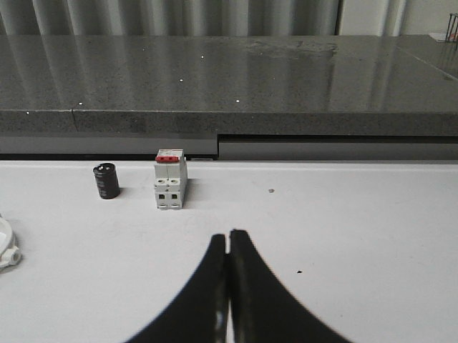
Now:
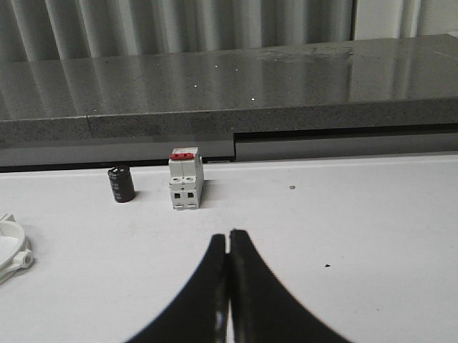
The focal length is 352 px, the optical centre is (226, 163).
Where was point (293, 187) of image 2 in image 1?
[272, 190]
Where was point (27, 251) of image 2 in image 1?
[15, 248]
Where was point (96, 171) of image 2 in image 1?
[79, 163]
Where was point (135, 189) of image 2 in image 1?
[120, 186]
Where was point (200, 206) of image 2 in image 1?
[183, 206]
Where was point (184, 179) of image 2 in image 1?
[169, 181]
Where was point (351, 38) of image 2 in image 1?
[336, 32]
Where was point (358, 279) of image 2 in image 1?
[325, 286]
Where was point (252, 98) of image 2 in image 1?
[237, 100]
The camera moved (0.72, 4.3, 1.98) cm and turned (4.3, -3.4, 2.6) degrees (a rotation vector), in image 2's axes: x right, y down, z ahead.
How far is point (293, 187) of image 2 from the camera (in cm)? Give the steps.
In image 1: (272, 190)
Lens distortion: small
Corrected for the turn = (272, 190) rotated by (-4.3, 3.4, -2.6) degrees = (296, 215)
Disparity in y = 215 - 187 = 28 px
Pixels from centre = 215 - 163 = 52 px
Depth = (focal length * move down - pixels from centre * move ahead) / disparity = (352 * 4.3 - 52 * 1.98) / 28 = (1513.6 - 102.96) / 28 = 1410.64 / 28 = 50.4 cm
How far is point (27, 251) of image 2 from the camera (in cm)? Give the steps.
In image 1: (15, 248)
Lens distortion: small
Corrected for the turn = (15, 248) rotated by (-4.3, 3.4, -2.6) degrees = (43, 282)
Disparity in y = 282 - 251 = 31 px
Pixels from centre = 282 - 163 = 119 px
Depth = (focal length * move down - pixels from centre * move ahead) / disparity = (352 * 4.3 - 119 * 1.98) / 31 = (1513.6 - 235.62) / 31 = 1277.98 / 31 = 41.2 cm
